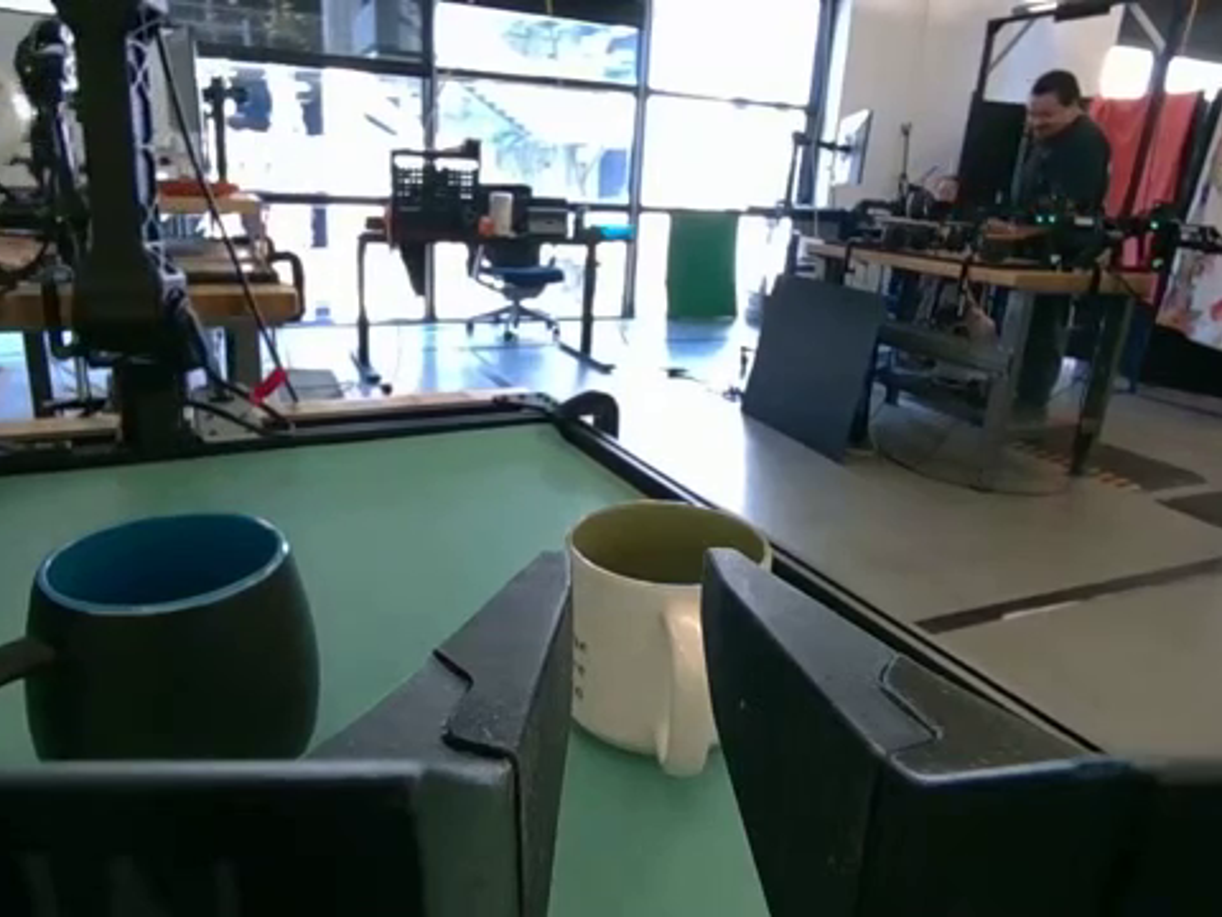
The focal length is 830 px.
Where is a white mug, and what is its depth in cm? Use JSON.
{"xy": [640, 543], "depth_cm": 41.3}
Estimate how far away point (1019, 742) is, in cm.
6.0
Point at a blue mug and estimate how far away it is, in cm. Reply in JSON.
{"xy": [164, 658], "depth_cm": 25.3}
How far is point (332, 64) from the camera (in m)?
3.94
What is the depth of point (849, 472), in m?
3.03
